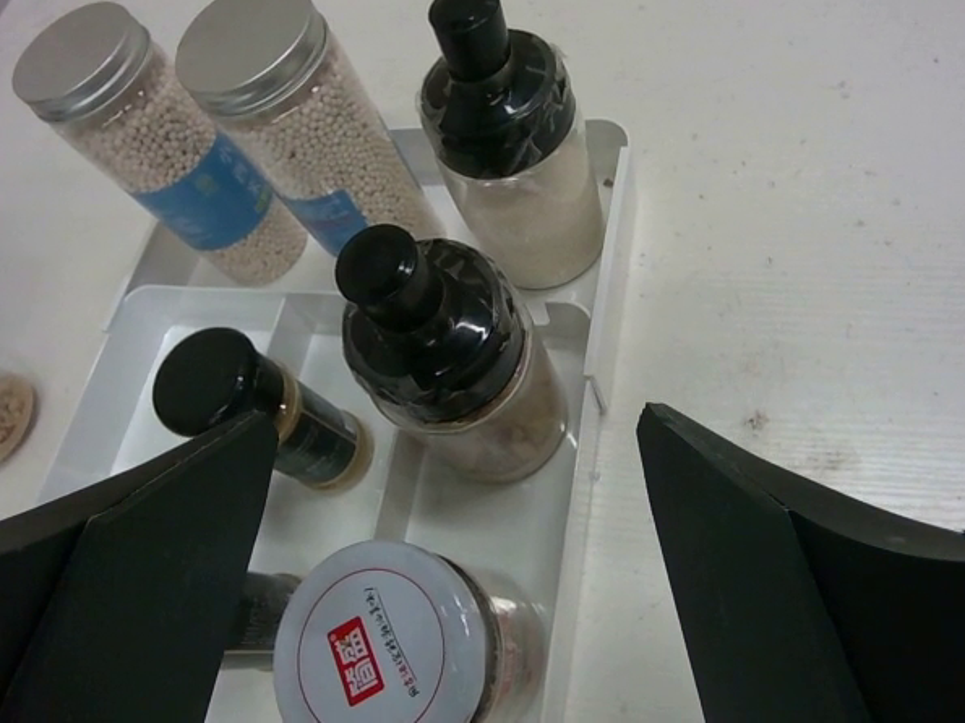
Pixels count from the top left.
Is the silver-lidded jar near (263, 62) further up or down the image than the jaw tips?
In the image, the silver-lidded jar near (263, 62) appears further up.
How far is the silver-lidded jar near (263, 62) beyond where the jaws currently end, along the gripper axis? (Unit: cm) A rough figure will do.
13 centimetres or so.
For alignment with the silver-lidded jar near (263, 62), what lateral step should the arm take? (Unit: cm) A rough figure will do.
It's 7 centimetres left.
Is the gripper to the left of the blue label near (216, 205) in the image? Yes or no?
no
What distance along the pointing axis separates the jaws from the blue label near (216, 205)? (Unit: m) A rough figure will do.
Approximately 0.18 metres.
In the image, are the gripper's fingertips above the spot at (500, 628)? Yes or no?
Yes.
